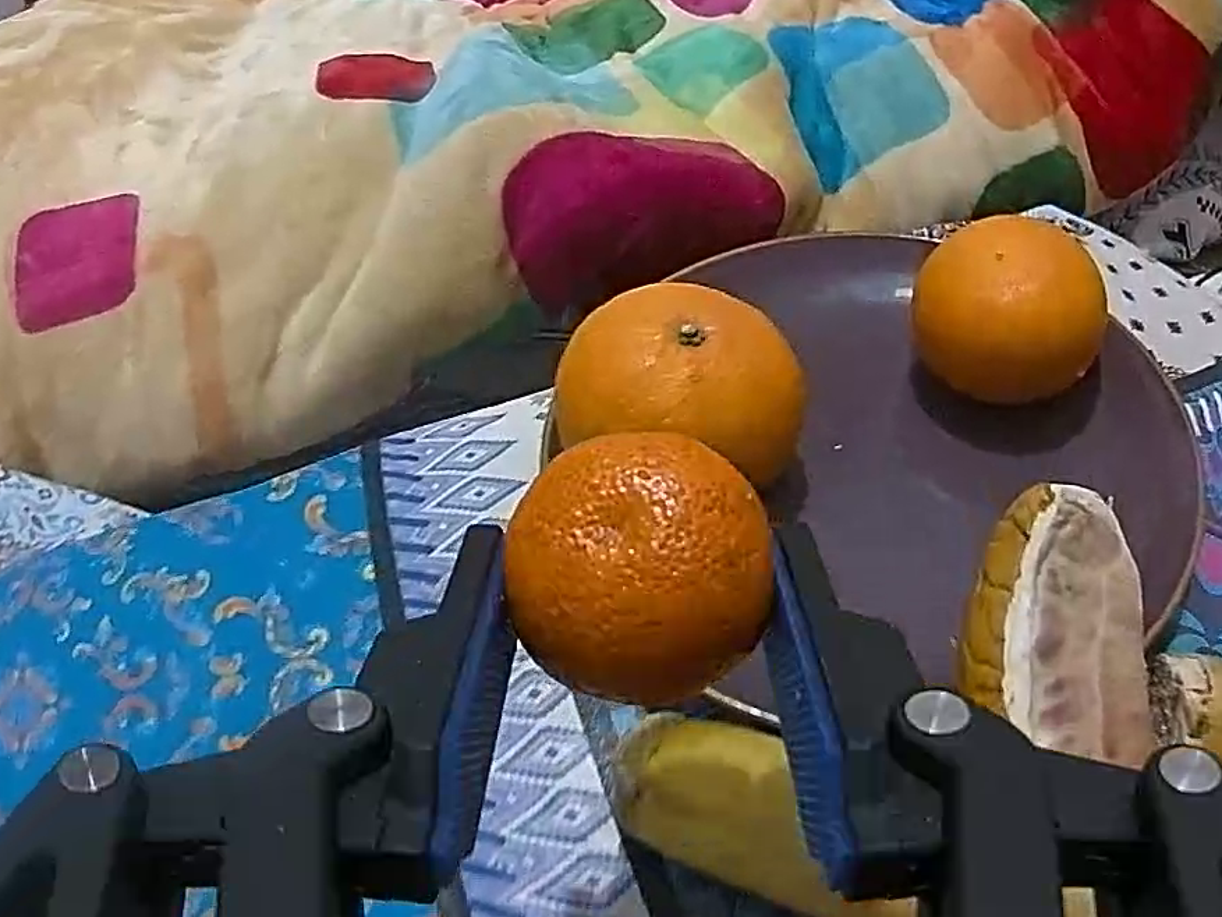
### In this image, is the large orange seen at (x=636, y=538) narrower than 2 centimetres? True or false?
False.

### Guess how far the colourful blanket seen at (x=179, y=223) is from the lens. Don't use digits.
Forty-four centimetres.

